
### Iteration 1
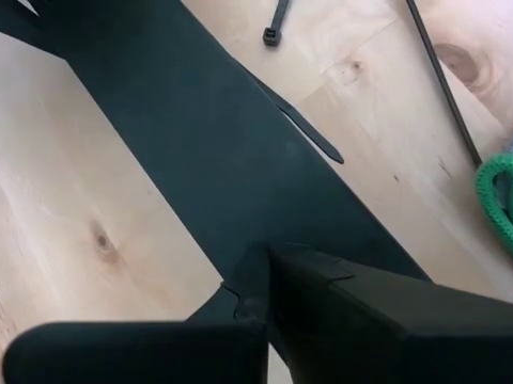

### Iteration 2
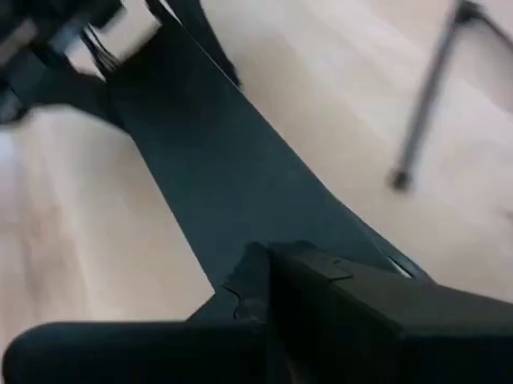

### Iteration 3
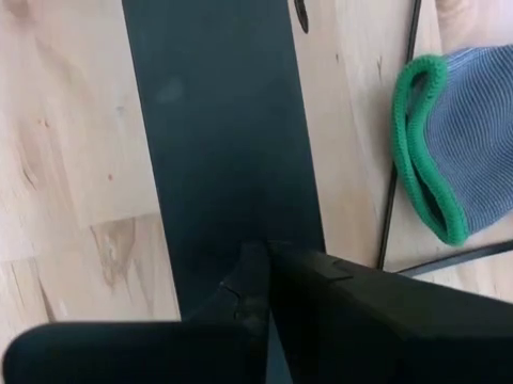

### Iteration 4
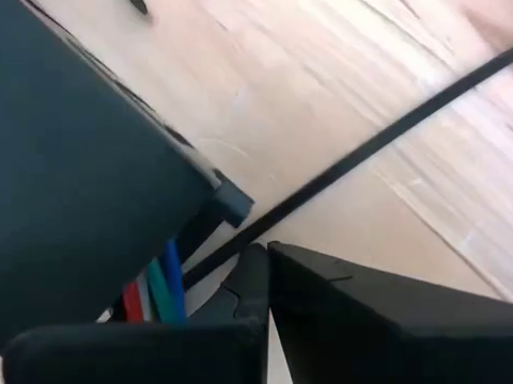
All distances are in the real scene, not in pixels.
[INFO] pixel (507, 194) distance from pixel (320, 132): 6 centimeters
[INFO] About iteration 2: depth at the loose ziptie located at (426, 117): 16 centimeters
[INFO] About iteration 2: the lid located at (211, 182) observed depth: 15 centimeters
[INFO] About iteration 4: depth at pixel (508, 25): 11 centimeters
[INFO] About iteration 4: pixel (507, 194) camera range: 11 centimeters
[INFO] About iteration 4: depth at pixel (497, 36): 11 centimeters
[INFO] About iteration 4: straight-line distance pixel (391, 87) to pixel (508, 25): 4 centimeters
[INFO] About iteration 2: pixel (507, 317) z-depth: 5 centimeters
